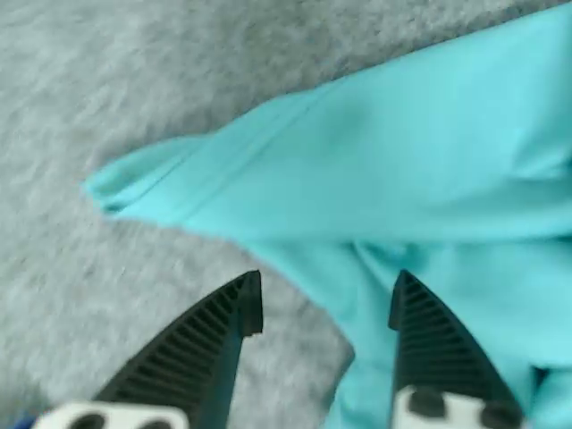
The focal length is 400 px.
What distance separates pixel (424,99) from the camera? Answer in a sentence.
That's 169 millimetres.

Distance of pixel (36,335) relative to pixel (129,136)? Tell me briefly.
118 millimetres or so.

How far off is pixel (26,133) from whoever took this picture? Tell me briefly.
Roughly 193 millimetres from the viewpoint.

